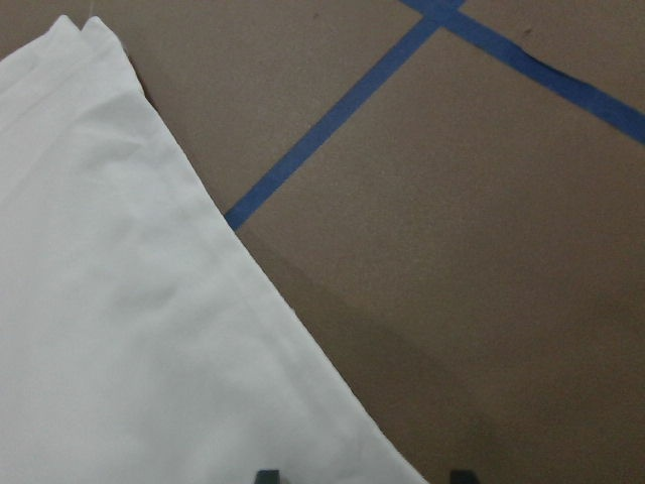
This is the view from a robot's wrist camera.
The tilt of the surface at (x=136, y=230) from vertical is 82 deg.
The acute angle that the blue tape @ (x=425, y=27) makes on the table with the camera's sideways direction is 42 deg.
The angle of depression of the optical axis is 64 deg.
